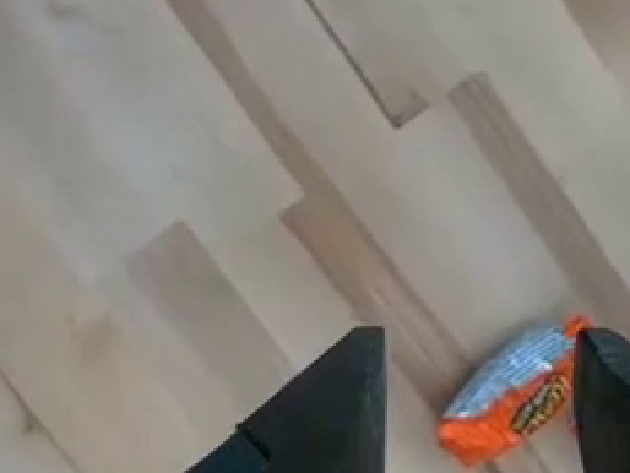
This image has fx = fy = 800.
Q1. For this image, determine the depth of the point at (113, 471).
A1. About 32.0 cm.

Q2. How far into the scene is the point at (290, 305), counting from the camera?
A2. About 31.9 cm.

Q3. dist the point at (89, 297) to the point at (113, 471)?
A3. About 6.8 cm.

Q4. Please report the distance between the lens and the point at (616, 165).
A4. About 32.2 cm.

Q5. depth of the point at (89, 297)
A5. About 31.5 cm.

